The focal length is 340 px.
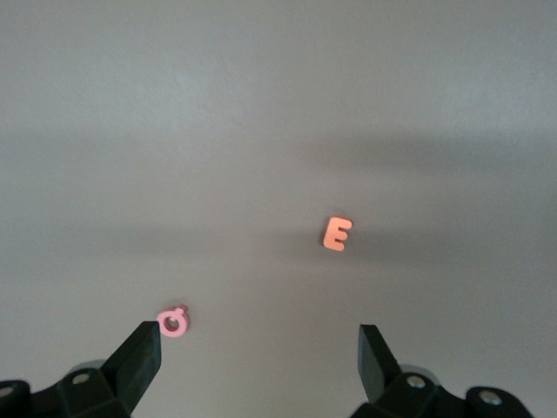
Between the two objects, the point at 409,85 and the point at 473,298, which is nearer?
the point at 409,85

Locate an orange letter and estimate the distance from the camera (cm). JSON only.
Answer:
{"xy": [336, 233], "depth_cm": 32.4}

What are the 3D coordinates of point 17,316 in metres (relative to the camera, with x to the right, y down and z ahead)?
(-0.297, 0.117, 0.378)

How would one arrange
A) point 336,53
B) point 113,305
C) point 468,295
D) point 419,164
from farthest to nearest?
point 113,305 → point 468,295 → point 419,164 → point 336,53

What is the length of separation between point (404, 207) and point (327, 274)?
3.95 inches

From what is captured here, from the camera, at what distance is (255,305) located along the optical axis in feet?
1.174

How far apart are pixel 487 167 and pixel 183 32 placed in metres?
0.300

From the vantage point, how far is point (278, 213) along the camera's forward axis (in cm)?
33.1

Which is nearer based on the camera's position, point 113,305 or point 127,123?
point 127,123

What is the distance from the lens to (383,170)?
0.315 meters

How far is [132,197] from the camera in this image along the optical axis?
1.096ft

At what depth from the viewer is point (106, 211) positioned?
339mm

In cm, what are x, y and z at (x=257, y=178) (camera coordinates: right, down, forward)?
(-2.3, -3.2, 32.3)

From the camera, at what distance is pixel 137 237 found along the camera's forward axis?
345mm

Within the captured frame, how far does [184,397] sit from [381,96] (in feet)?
1.285

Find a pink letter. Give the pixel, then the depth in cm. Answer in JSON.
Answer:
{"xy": [173, 322], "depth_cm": 36.9}

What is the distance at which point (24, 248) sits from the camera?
1.165 ft

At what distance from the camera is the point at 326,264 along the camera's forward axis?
1.120 feet

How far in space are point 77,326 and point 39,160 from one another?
0.612 feet
